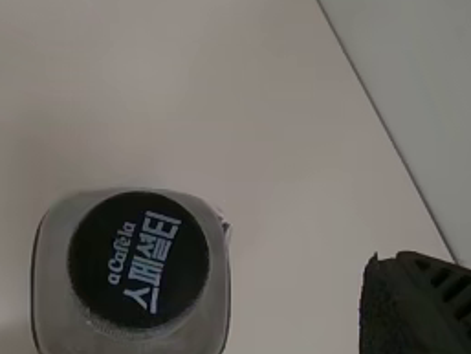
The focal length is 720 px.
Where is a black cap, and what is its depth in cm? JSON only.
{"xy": [140, 261], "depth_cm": 19.3}
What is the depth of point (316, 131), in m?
0.385
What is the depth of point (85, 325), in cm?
21.4
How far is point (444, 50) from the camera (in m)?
0.322
